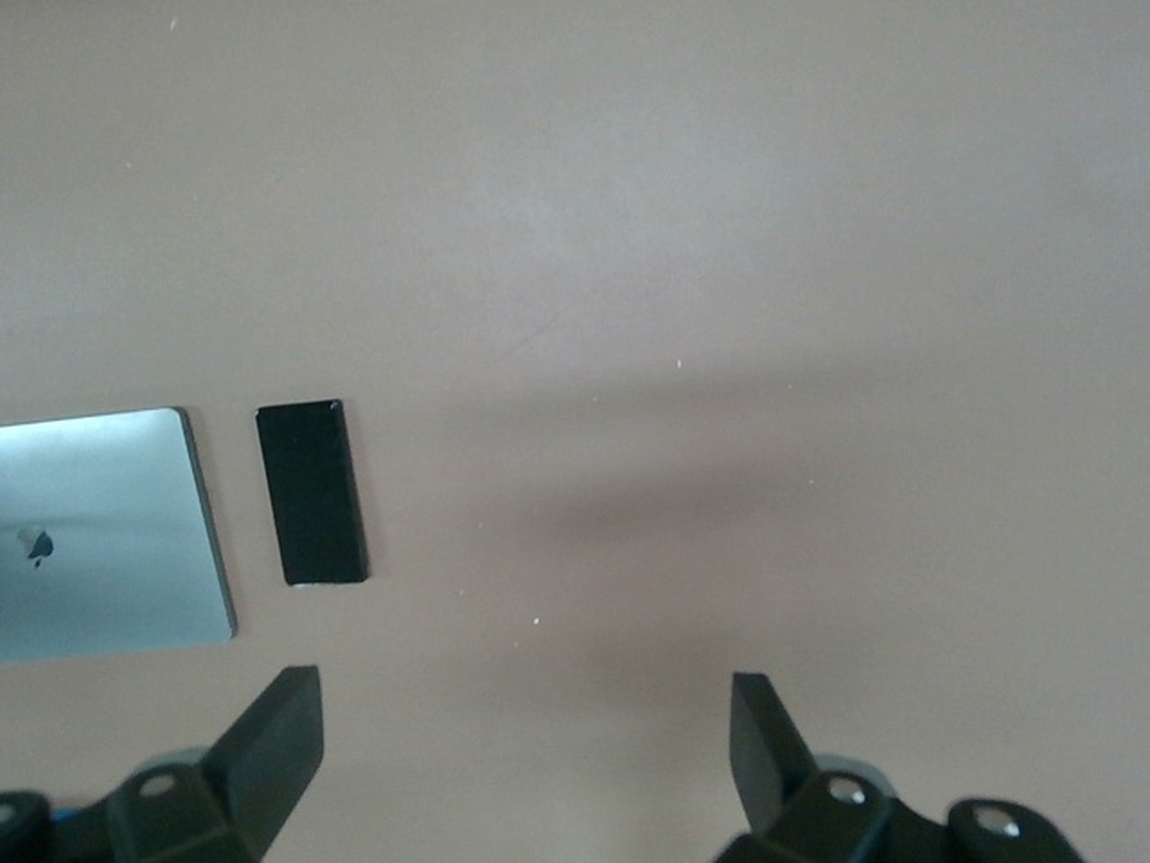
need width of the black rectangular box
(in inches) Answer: 2.9 inches
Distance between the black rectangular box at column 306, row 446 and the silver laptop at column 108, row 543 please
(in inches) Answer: 8.1 inches
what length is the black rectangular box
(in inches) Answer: 6.1 inches
